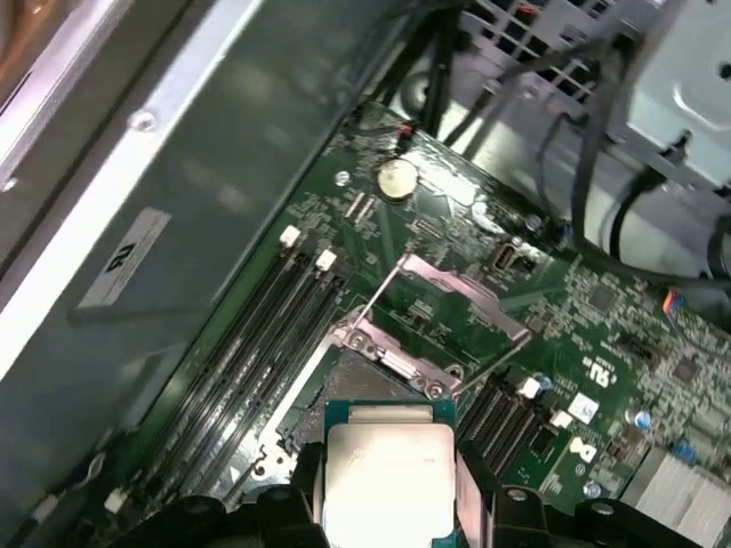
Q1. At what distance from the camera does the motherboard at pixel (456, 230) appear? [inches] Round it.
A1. 9

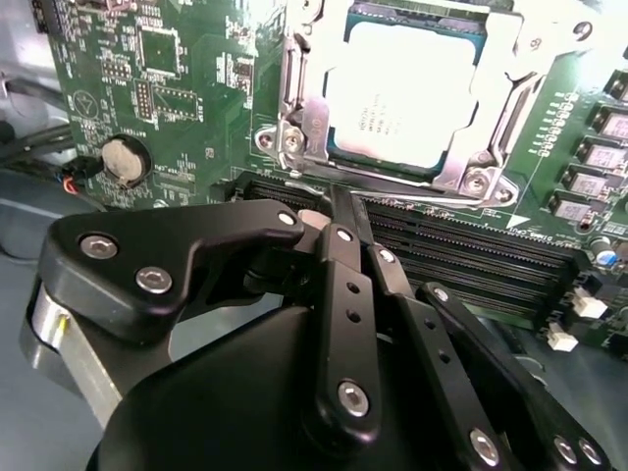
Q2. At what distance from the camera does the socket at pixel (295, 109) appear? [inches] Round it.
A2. 6

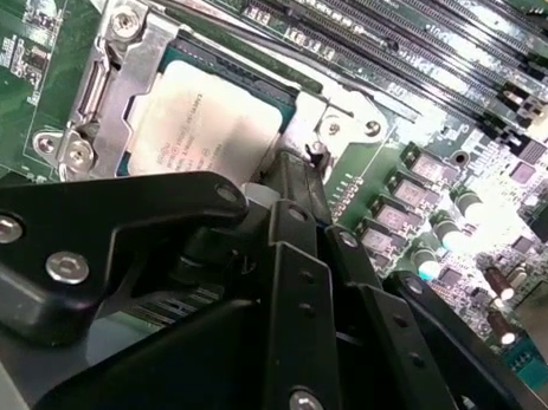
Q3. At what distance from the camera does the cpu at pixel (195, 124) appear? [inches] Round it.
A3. 6

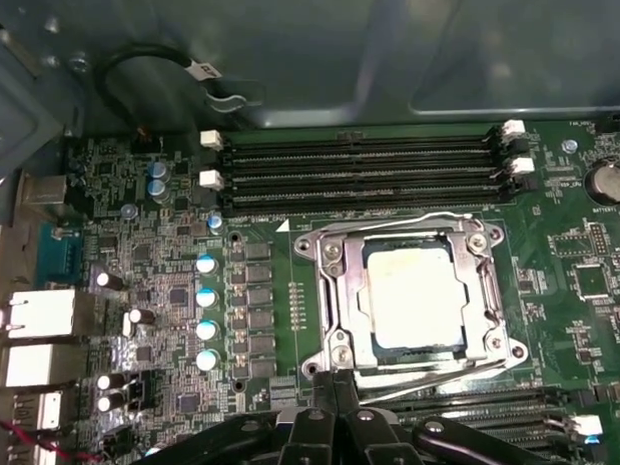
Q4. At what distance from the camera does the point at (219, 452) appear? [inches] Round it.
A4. 4

